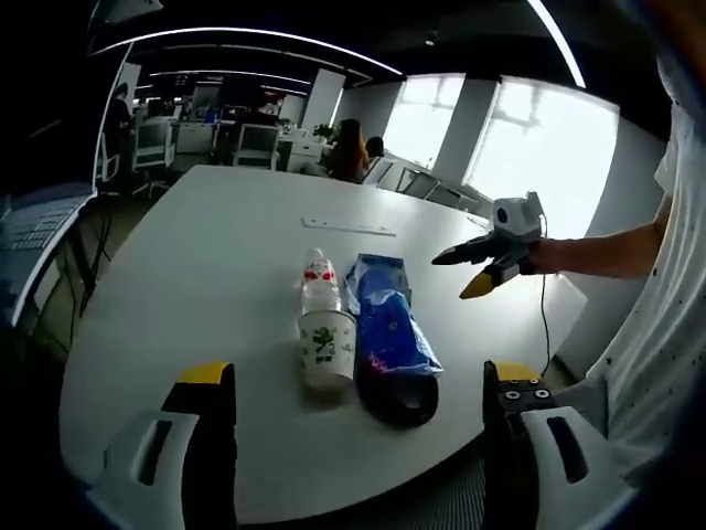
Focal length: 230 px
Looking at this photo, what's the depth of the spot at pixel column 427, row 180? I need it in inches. 65.2 in
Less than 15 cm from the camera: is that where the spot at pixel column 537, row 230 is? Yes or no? no
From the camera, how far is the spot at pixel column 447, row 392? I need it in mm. 279 mm
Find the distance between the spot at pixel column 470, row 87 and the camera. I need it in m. 2.396 m
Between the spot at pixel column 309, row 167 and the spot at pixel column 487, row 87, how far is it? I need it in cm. 270.3 cm
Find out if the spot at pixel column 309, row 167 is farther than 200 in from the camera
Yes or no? no
